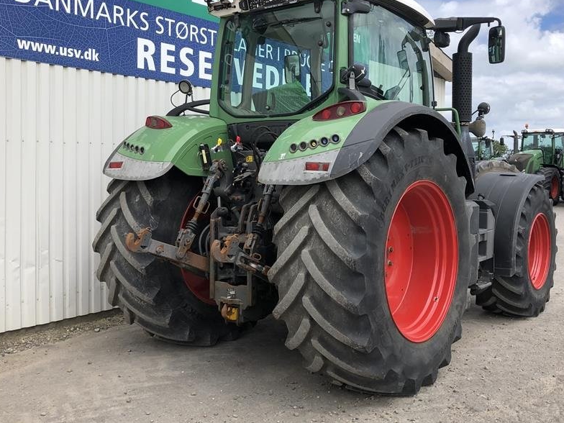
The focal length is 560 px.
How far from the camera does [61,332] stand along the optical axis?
502 centimetres

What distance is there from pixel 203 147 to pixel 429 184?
5.05 feet

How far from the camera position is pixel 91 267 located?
5.28m

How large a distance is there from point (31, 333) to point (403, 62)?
376 centimetres

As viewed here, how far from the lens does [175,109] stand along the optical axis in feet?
14.7

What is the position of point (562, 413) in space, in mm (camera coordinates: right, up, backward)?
(1560, -1120, -3090)

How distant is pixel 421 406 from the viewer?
10.5 ft

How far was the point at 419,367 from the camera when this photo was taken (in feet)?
10.8

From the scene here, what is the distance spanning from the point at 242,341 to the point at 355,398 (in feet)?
4.50

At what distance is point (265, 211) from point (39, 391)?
1.82 meters

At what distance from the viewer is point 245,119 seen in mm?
4066

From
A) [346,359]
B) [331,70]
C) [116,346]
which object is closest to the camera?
[346,359]

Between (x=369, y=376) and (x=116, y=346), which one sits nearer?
(x=369, y=376)

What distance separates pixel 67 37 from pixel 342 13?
2.70m

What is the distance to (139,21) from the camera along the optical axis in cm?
560

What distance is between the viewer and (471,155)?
480 centimetres

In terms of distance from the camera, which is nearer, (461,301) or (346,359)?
(346,359)

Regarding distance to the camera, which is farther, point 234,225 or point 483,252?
point 483,252

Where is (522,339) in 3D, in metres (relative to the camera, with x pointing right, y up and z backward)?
(1.92, -1.02, -4.44)

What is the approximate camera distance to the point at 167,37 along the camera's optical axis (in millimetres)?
5894

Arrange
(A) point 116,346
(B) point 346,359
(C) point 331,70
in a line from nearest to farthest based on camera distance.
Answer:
(B) point 346,359 < (C) point 331,70 < (A) point 116,346

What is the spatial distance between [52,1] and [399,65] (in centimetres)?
304

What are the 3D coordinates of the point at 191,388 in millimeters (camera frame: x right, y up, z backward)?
(-552, -1084, -3546)
